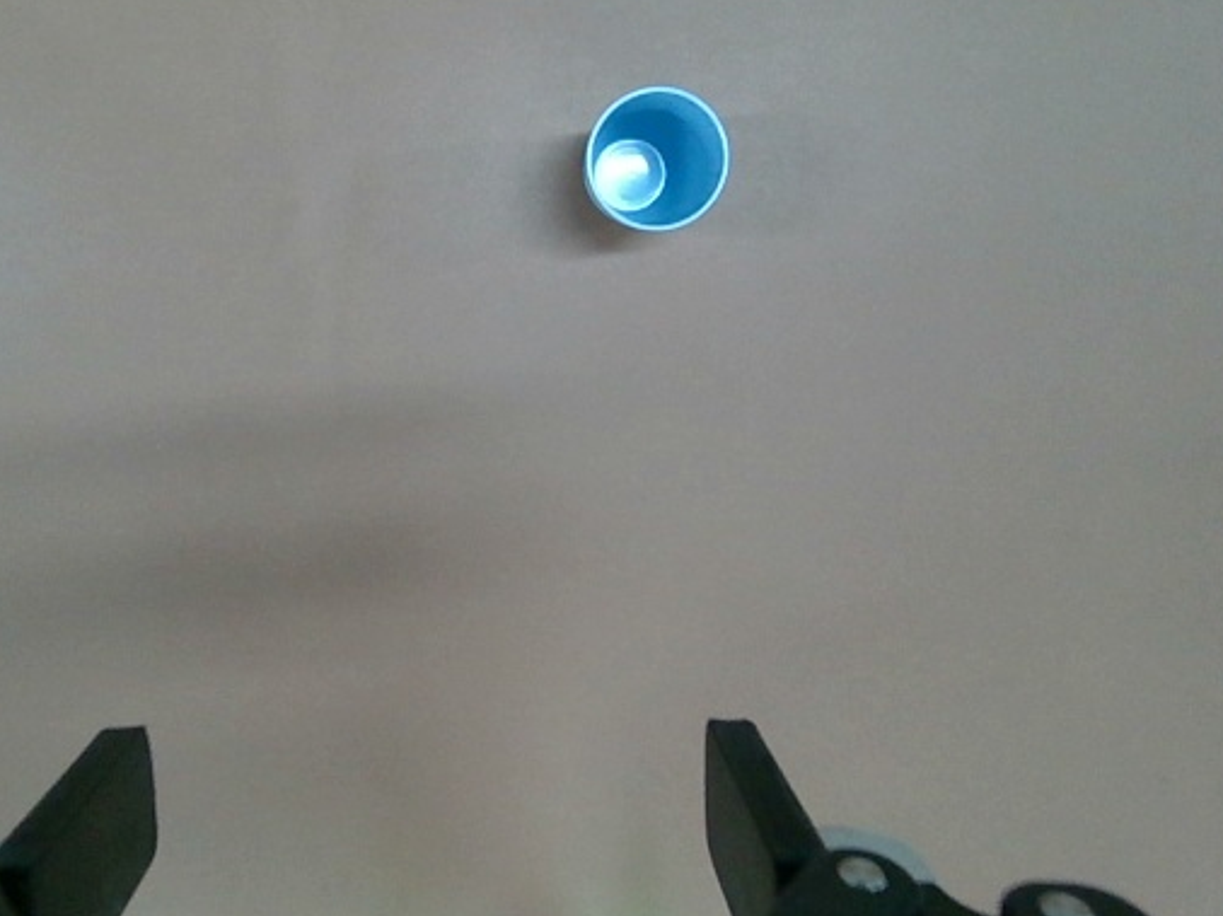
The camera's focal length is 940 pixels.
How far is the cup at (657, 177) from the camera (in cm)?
55.6
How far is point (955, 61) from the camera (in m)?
0.60
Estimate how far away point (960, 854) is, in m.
0.69
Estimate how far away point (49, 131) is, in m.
0.61
